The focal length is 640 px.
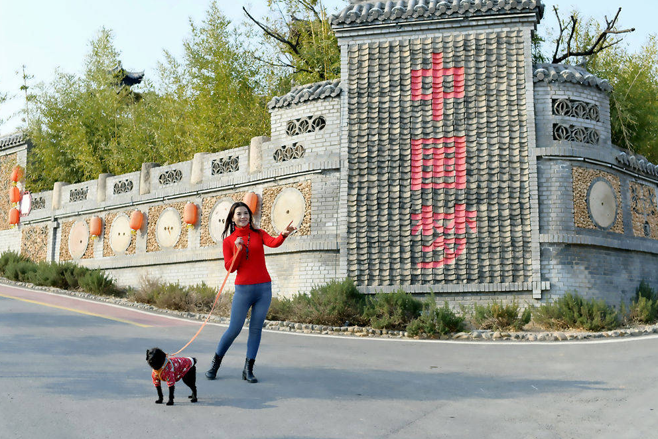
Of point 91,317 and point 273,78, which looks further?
point 273,78

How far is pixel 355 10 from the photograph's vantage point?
14.3 metres

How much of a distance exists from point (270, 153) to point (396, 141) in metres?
3.03

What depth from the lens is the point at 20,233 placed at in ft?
71.1

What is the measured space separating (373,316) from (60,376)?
6285 millimetres

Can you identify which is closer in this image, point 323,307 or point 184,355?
point 184,355

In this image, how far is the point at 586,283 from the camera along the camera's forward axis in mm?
12733

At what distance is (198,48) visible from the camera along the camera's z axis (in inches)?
752

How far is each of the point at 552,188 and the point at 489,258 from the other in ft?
6.25

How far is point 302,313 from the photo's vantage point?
1222 cm

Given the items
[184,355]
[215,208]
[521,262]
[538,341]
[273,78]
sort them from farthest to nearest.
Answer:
[273,78], [215,208], [521,262], [538,341], [184,355]

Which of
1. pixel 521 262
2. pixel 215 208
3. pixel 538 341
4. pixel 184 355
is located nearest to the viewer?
pixel 184 355

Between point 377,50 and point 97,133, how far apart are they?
1199 cm

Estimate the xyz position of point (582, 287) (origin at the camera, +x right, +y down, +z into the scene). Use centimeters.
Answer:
(498, 133, 1266)

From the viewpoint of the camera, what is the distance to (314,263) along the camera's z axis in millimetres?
13578

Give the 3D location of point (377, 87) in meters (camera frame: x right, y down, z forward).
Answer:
(1.04, -2.87, 13.98)

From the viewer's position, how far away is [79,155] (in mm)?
21716

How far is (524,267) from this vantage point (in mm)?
12714

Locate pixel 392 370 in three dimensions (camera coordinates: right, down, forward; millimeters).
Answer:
(774, 1848, 7863)

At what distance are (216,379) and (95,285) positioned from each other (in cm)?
1015

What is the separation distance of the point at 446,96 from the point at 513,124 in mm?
1527

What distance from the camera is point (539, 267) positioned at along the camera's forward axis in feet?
41.4

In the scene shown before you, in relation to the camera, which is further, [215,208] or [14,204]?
[14,204]
